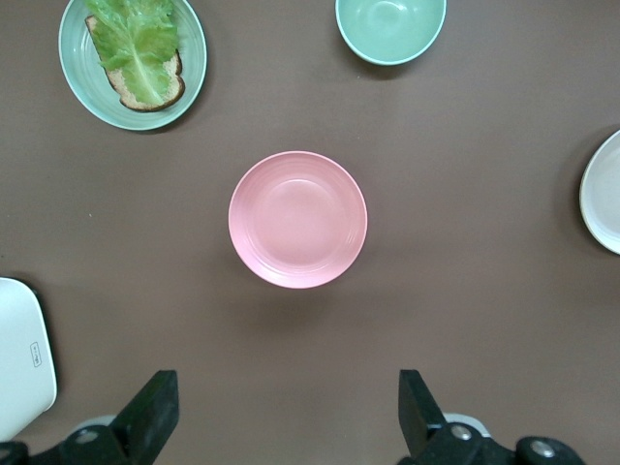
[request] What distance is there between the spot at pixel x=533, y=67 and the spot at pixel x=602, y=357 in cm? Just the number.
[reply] 45.6
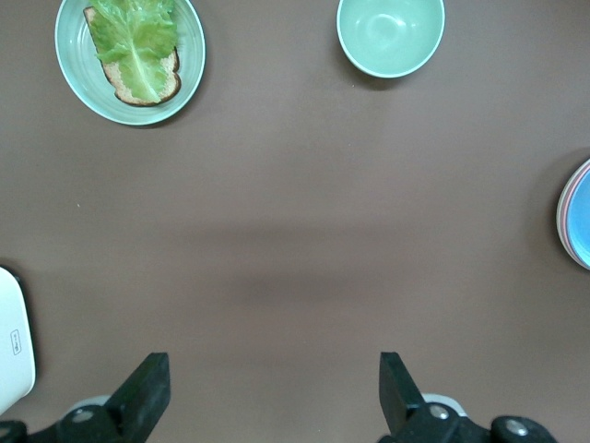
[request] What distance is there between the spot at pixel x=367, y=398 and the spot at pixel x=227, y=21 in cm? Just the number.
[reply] 62.3
